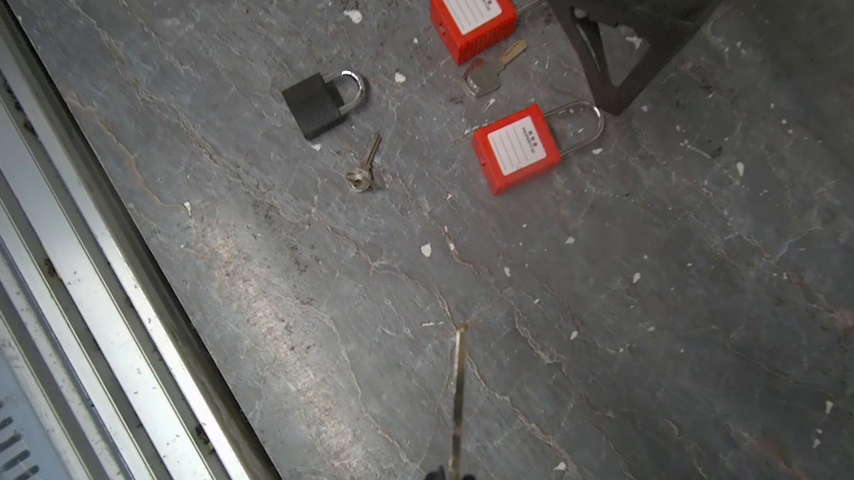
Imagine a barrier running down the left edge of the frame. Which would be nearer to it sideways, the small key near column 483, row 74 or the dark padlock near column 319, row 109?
the dark padlock
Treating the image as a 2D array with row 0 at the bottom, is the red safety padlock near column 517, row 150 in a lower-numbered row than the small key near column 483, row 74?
yes
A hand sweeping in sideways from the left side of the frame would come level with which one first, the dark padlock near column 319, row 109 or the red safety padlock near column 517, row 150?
the dark padlock
